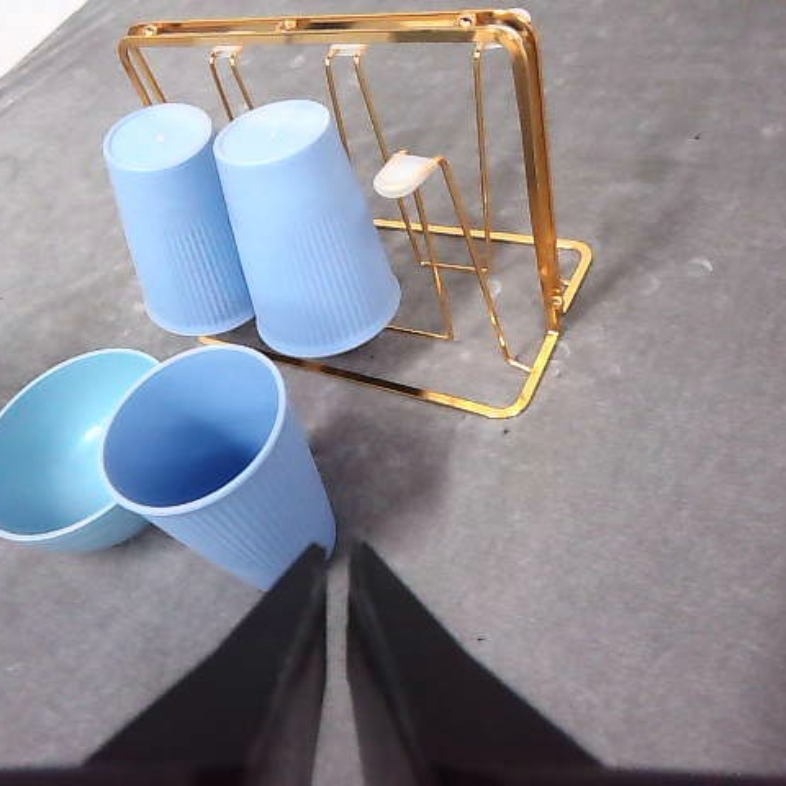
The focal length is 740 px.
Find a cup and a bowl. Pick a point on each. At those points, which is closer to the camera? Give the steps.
Cup: at (323, 285), depth ≈ 36.4 cm
Bowl: at (38, 492), depth ≈ 42.1 cm
Depths: 36.4 < 42.1
Closer: cup
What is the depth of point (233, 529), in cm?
29.3
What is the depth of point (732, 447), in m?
0.331
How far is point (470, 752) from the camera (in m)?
0.067
